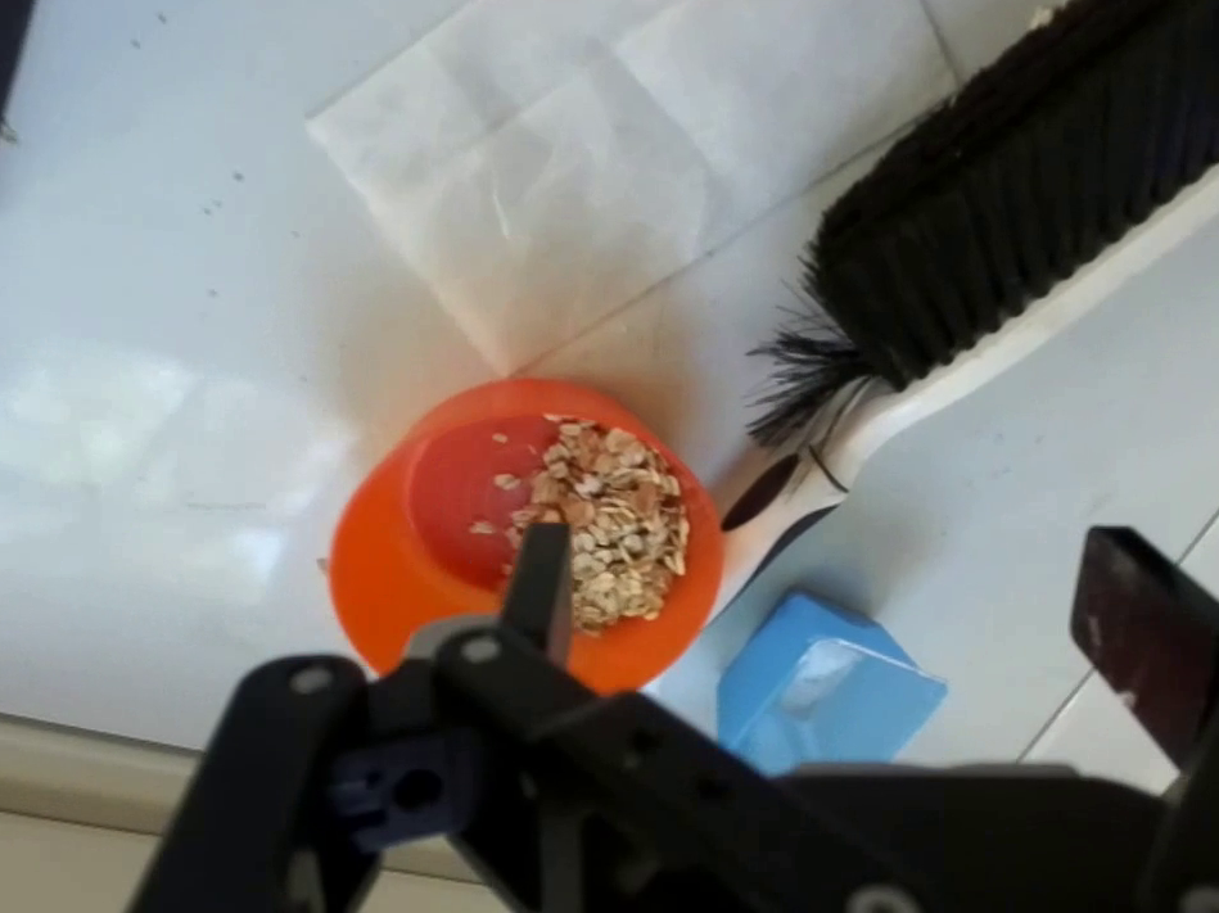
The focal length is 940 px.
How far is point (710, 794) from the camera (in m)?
0.08
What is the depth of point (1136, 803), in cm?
9.2
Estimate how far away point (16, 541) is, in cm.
31.4
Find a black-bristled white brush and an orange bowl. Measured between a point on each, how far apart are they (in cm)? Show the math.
Black-bristled white brush: pixel (1134, 114), depth ~ 25.1 cm
Orange bowl: pixel (415, 570), depth ~ 32.7 cm
Difference in the image plane ~ 24.7 cm
Depth difference = 32.7 - 25.1 = 7.6 cm
Total distance = sqrt(difference in the image plane**2 + depth difference**2) = sqrt(24.7**2 + 7.6**2) = 25.8 cm
